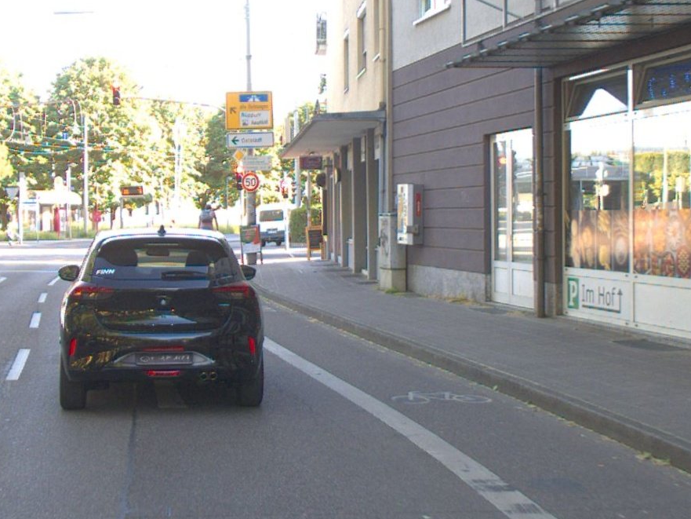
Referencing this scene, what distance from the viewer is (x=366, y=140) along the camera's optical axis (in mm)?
28096

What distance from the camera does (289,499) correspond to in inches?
278

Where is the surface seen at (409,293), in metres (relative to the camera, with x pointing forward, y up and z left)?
(22.46, -0.57, -1.14)

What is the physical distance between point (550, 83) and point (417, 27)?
6.33 meters

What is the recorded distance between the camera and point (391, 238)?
23307mm

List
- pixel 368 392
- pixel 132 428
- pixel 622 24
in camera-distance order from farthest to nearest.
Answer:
pixel 622 24
pixel 368 392
pixel 132 428

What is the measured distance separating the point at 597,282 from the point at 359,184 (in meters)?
15.7

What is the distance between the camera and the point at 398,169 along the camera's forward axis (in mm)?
24003

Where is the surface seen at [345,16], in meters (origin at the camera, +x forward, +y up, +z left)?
(33.65, 6.16, 0.01)

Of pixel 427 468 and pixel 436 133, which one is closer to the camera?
pixel 427 468

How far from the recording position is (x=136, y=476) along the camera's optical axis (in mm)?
7684

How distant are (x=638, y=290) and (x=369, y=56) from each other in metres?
14.1

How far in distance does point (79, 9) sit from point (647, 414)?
34.3m

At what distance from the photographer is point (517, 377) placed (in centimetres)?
1170

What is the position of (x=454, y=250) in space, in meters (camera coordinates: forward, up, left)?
(20.91, 0.15, -1.79)

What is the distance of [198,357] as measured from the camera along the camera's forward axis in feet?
32.1

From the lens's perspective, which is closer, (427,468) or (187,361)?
(427,468)

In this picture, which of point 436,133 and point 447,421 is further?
point 436,133

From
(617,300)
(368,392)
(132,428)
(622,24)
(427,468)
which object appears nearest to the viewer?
(427,468)

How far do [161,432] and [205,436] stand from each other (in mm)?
427

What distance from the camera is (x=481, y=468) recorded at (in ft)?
26.7

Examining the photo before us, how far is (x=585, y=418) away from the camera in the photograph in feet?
32.9

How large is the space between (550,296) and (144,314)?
8386mm
